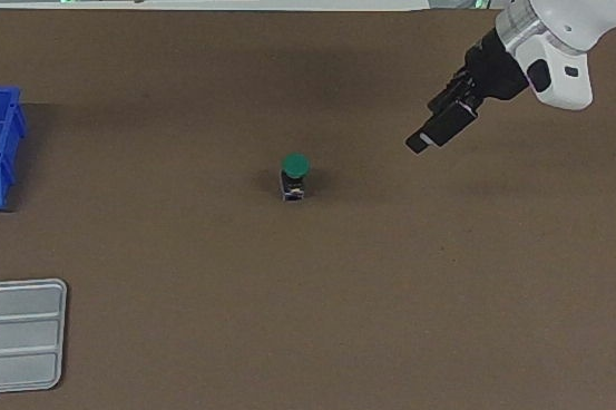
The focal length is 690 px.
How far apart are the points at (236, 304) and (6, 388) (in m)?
0.307
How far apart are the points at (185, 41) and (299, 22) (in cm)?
20.7
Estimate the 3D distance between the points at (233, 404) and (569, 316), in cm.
46.2
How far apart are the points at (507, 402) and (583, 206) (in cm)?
33.3
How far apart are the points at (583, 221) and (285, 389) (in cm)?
50.3
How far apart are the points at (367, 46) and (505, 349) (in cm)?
55.0
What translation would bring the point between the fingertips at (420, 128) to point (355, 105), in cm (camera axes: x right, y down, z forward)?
-3.6, -4.3, 25.5
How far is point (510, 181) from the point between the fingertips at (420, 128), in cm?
26.1
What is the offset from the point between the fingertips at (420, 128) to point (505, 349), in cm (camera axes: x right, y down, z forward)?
11.6, 28.5, 2.5
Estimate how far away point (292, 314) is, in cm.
91.0
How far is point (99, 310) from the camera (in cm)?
90.9
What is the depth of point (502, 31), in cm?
71.9
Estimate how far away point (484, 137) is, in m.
1.079
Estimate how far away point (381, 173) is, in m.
1.043
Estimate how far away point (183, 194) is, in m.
1.015
